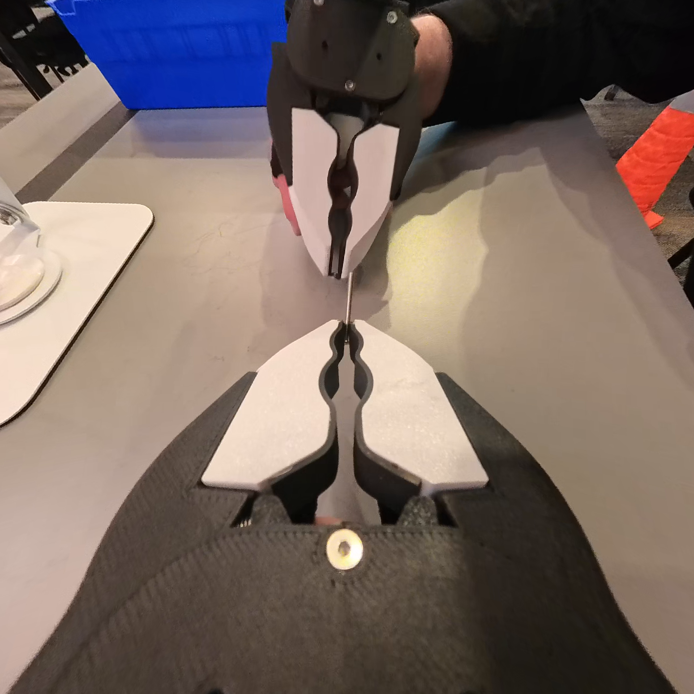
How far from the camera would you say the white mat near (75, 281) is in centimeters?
The camera is 24.2 cm from the white mat near (75, 281).

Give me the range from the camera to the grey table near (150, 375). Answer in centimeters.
Maybe 19.8 cm.

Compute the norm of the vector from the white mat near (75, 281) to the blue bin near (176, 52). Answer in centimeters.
approx 30.9 cm

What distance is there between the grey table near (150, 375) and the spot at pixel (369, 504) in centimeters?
About 16.5 cm.

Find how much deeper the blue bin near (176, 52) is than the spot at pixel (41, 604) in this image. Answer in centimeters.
The blue bin near (176, 52) is farther by 20.2 cm.

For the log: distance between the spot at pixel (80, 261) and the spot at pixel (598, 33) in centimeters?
50.5 cm or so.

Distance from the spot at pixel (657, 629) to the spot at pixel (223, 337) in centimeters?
About 26.6 cm.

